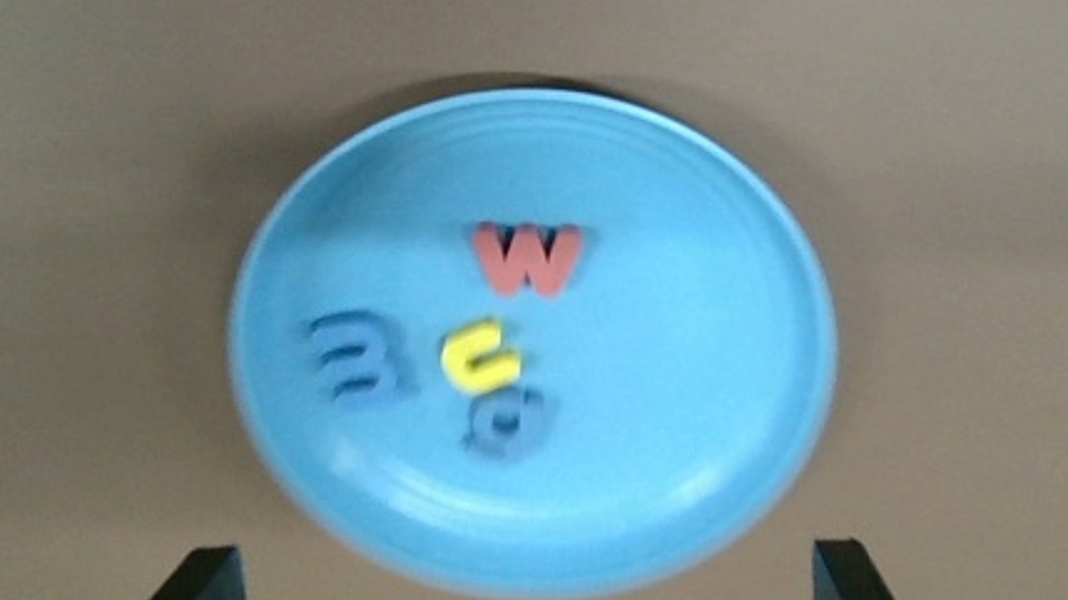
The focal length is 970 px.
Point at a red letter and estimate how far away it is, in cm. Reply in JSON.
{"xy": [516, 262], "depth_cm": 32.0}
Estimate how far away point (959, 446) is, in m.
0.366
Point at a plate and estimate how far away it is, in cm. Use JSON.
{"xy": [531, 324], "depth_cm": 33.4}
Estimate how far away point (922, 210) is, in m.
0.324
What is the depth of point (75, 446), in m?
0.361
